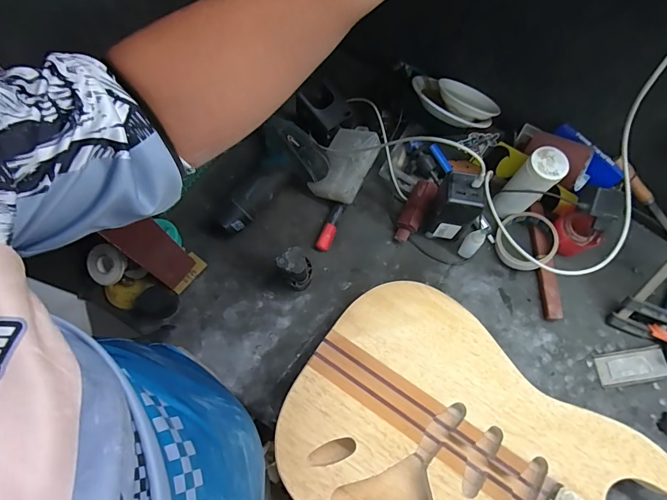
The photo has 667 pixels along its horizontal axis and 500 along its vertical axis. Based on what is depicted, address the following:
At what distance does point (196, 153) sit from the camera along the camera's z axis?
0.309m

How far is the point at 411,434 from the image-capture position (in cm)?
46.9

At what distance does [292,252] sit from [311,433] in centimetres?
22.6

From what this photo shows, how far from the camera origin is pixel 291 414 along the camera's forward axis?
18.86 inches

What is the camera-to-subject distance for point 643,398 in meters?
0.523

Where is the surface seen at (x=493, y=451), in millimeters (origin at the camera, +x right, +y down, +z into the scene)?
(201, 252, 472)

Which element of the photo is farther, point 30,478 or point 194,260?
point 194,260

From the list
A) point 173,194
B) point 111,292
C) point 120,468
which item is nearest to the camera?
point 120,468

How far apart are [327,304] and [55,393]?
1.319 feet

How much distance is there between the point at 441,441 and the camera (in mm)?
478

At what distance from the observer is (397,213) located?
605mm

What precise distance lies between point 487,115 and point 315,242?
1.056ft

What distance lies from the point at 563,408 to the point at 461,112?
43.3 cm

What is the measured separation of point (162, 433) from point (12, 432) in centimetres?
11.9

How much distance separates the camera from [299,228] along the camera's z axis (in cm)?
60.5

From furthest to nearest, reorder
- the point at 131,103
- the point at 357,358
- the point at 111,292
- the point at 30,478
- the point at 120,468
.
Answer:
the point at 111,292
the point at 357,358
the point at 131,103
the point at 120,468
the point at 30,478

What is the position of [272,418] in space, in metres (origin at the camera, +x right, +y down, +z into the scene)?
(-0.081, 0.227, 0.520)

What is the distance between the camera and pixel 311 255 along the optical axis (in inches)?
23.56

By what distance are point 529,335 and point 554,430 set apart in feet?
0.437

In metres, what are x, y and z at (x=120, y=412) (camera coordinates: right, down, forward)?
(-0.120, 0.092, 0.223)

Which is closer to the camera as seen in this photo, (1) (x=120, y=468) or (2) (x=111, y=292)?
(1) (x=120, y=468)

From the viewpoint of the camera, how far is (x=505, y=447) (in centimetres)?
46.2

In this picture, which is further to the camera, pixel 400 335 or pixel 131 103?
pixel 400 335
